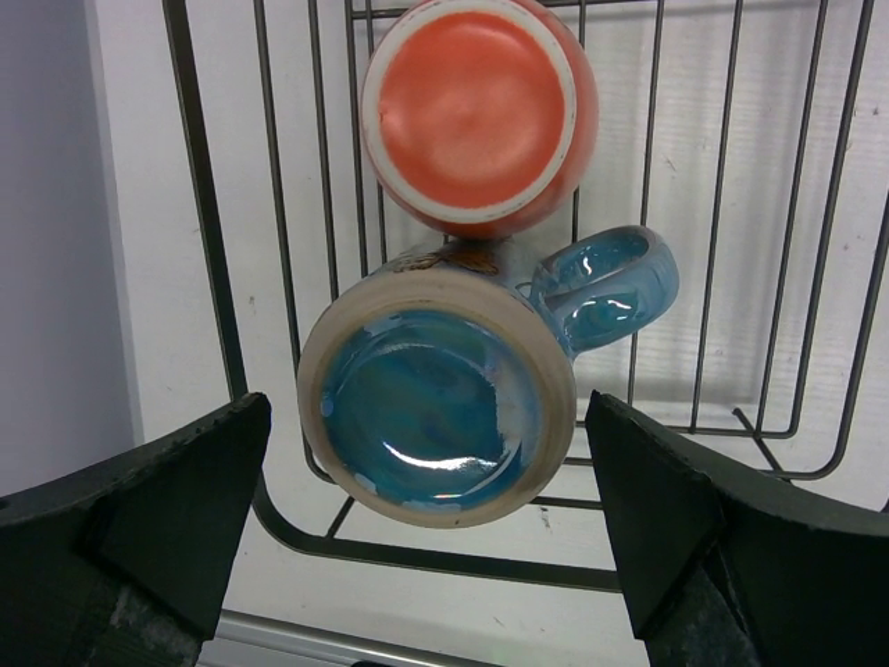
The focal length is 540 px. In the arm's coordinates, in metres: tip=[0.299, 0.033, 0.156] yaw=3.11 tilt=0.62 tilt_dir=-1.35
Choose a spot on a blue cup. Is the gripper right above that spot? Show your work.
Blue cup: pixel (434, 402)
Where the gripper would land: (428, 416)
Gap right in the picture ≈ 0.001 m
Gap up in the picture ≈ 0.005 m
Picture right, in the arm's axes = (cos(yaw), sin(yaw)) = (cos(3.11), sin(3.11)) = (-1.000, 0.032)
Picture up, in the arm's axes = (-sin(yaw), cos(yaw)) = (-0.032, -1.000)
Move = gap right × picture right + gap up × picture up = 0.001 × (-1.000, 0.032) + 0.005 × (-0.032, -1.000) = (-0.001, -0.005) m
Target = tip + move = (0.299, 0.033) + (-0.001, -0.005) = (0.298, 0.028) m
Length of the move = √((-0.001)² + (-0.005)²) = 0.005 m
Lined up (within 0.02 m)? 0.005 < 0.02, so yes
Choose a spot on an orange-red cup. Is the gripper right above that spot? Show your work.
Orange-red cup: pixel (478, 104)
Where the gripper would land: (428, 416)
Gap right in the picture ≈ 0.011 m
Gap up in the picture ≈ 0.084 m
Picture right, in the arm's axes = (cos(yaw), sin(yaw)) = (cos(3.11), sin(3.11)) = (-1.000, 0.032)
Picture up, in the arm's axes = (-sin(yaw), cos(yaw)) = (-0.032, -1.000)
Move = gap right × picture right + gap up × picture up = 0.011 × (-1.000, 0.032) + 0.084 × (-0.032, -1.000) = (-0.014, -0.084) m
Target = tip + move = (0.299, 0.033) + (-0.014, -0.084) = (0.285, -0.051) m
Length of the move = √((-0.014)² + (-0.084)²) = 0.085 m
Lined up (within 0.02 m)? 0.085 ≥ 0.02, so no
